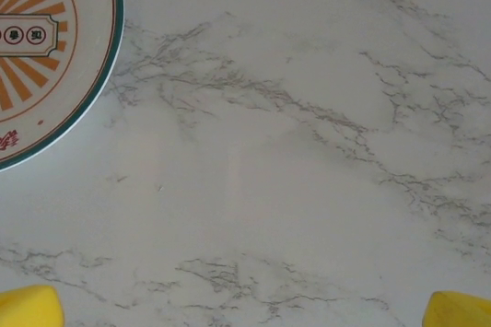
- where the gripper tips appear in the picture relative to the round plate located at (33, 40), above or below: below
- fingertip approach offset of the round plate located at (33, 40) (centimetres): 18.1
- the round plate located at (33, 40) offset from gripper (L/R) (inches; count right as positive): -5.5
